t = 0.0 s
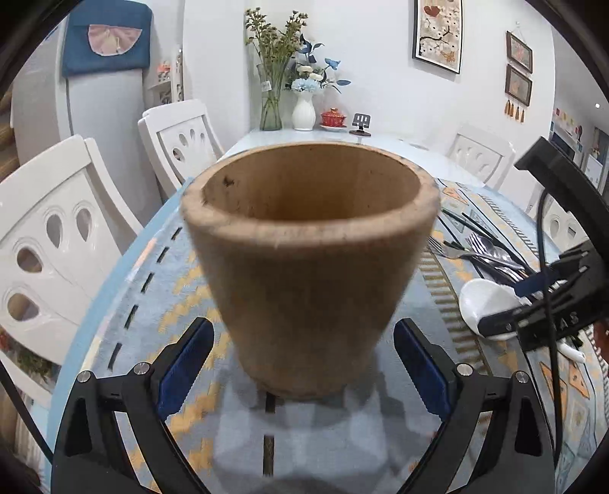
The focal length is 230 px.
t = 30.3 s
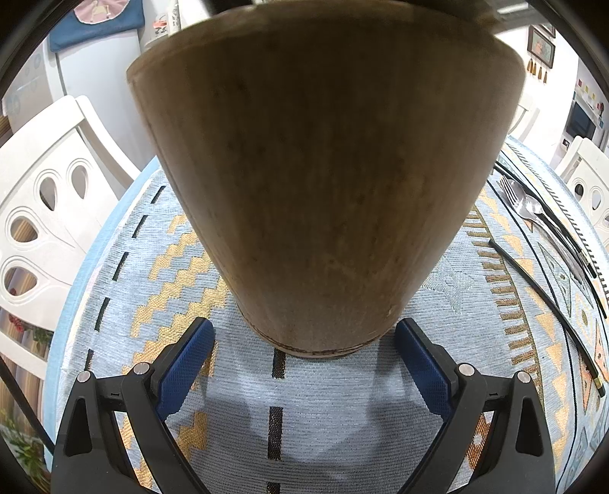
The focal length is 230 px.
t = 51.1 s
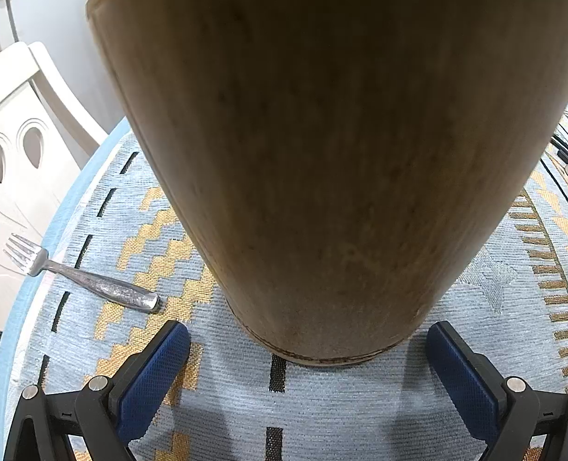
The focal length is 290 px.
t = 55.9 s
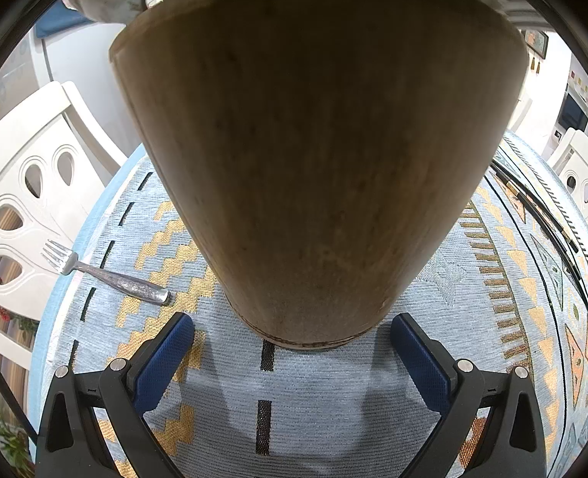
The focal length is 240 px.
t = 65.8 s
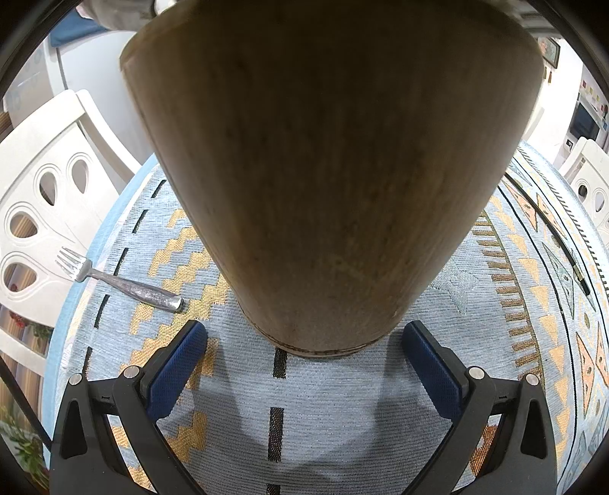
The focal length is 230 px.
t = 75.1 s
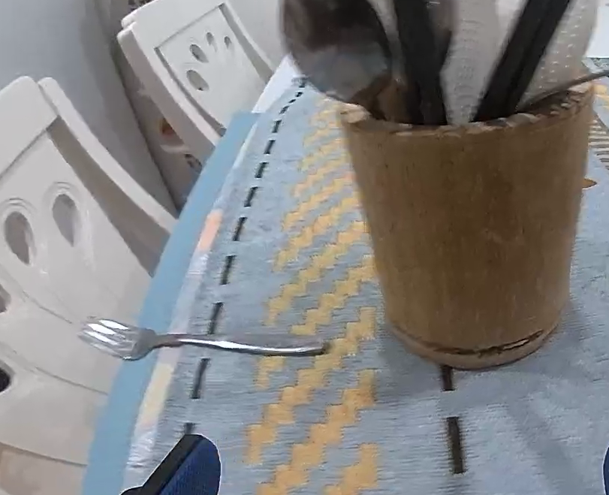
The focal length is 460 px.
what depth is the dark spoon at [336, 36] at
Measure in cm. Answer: 12.3
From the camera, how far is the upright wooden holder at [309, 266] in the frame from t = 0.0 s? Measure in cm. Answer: 5.3
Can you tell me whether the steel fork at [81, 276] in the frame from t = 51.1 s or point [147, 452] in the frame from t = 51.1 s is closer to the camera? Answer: point [147, 452] in the frame from t = 51.1 s
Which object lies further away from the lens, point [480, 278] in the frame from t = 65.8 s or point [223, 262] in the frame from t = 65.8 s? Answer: point [480, 278] in the frame from t = 65.8 s
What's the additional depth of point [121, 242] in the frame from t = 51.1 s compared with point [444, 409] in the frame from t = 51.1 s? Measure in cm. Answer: 6.4
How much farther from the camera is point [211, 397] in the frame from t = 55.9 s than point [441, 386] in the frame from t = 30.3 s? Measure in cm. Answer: 2.4
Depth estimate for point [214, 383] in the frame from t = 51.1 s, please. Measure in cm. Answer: 9.9
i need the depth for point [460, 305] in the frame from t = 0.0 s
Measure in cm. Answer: 17.6
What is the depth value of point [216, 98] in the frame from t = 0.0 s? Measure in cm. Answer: 69.6
